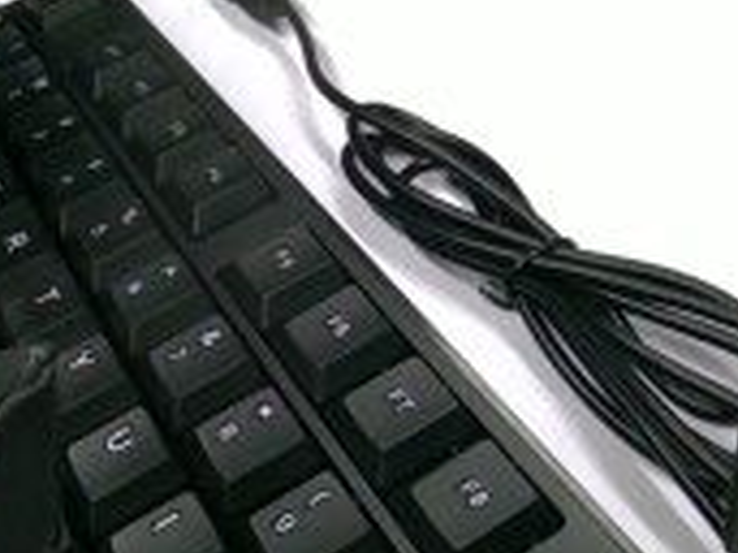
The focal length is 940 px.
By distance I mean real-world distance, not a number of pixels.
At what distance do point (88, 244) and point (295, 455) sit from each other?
66mm

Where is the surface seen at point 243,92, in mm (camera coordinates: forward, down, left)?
(243, -47, 33)

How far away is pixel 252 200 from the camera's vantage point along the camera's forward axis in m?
0.18

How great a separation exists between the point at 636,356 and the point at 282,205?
7.1cm

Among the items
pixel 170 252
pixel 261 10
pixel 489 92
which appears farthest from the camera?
pixel 261 10

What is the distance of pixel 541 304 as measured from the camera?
17.3 centimetres

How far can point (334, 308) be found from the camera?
0.522 ft

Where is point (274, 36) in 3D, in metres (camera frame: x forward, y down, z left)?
(0.258, -0.065, 0.026)

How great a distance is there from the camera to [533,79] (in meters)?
0.23

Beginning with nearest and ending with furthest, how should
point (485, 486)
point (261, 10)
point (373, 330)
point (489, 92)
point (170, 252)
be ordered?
point (485, 486)
point (373, 330)
point (170, 252)
point (489, 92)
point (261, 10)

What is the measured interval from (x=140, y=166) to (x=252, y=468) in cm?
8.3

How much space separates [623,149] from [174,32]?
0.13m

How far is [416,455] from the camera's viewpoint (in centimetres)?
14.1

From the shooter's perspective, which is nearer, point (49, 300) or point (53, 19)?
point (49, 300)

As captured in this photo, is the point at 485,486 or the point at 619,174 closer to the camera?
the point at 485,486

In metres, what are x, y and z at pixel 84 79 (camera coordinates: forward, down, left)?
(0.220, -0.046, 0.067)

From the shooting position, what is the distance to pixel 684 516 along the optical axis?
0.15 metres

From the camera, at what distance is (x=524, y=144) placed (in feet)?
0.71

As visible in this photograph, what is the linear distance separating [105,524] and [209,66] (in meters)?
0.15

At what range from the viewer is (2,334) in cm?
17.1

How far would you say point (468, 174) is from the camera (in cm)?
19.7

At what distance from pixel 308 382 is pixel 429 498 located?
3.1 centimetres
